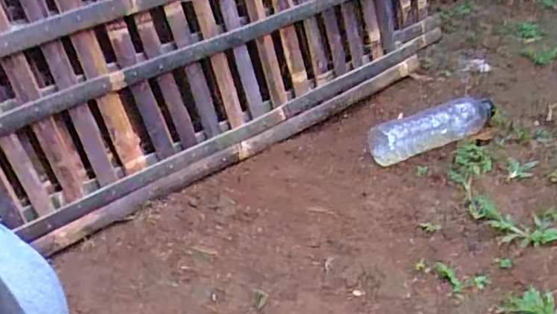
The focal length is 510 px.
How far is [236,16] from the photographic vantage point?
867 millimetres

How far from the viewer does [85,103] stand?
72.8 cm

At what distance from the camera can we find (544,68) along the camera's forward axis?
3.466 ft

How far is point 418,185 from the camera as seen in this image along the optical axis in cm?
77.0

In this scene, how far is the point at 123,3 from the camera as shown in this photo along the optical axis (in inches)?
28.76

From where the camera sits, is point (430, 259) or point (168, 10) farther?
point (168, 10)

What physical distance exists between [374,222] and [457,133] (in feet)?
0.808

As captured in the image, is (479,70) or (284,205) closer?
(284,205)

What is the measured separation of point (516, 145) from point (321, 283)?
16.42 inches

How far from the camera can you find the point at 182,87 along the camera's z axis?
812 mm

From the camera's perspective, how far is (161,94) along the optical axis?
0.803 m

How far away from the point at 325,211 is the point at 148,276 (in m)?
0.258

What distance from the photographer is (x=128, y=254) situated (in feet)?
2.372

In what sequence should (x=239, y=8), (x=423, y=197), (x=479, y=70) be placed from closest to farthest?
(x=423, y=197), (x=239, y=8), (x=479, y=70)

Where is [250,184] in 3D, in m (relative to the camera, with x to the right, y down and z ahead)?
(-0.044, 0.043, 0.802)

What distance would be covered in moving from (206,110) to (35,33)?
0.277 meters

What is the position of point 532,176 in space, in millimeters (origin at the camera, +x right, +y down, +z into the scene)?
(379, 29, 765)

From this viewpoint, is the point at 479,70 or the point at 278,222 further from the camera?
the point at 479,70

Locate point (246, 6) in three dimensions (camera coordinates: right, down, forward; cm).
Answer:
(-5.5, -25.8, 87.4)

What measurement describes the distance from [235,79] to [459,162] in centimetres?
38.5

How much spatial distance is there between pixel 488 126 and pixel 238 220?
44.7cm

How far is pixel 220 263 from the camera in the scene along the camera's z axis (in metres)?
0.684

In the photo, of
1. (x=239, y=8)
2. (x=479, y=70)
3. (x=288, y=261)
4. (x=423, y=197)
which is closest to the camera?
(x=288, y=261)
